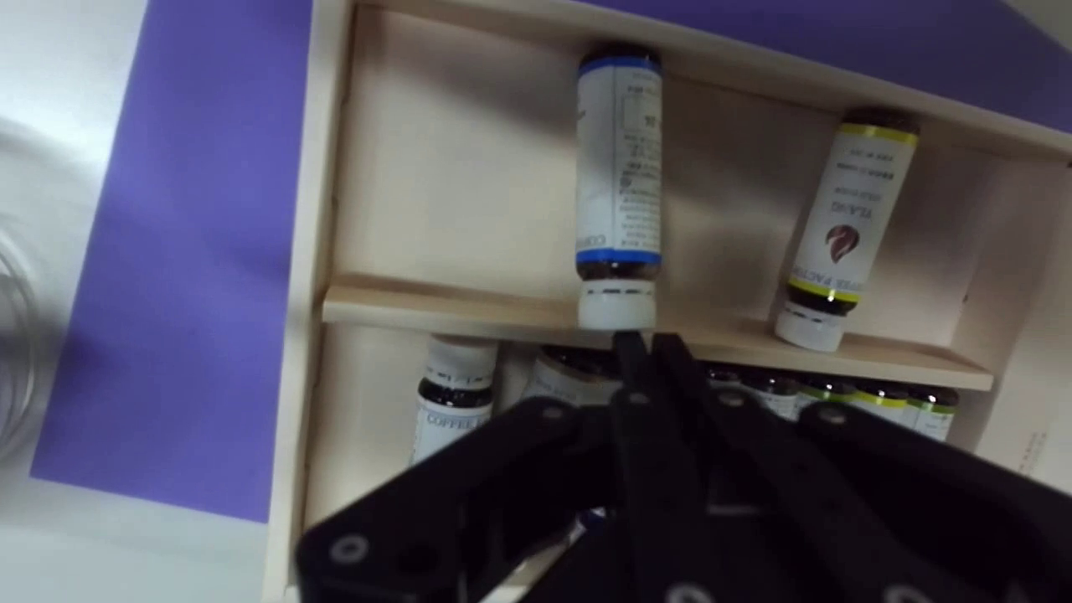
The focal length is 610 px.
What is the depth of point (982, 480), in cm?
10.2
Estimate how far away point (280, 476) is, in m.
0.178
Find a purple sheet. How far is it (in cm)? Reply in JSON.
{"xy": [157, 434], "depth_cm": 19.0}
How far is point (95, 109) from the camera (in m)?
0.165
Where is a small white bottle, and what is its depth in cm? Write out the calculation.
Position in the image: (456, 383)
Edges: (417, 399), (492, 406)
Span in the image = √((492 − 417)² + (406 − 399)²) = 75 px
Real span ≈ 2.3 cm
Distance from the camera = focal length × real span / span in the image = 610 × 2.3 / 75 = 18.7 cm
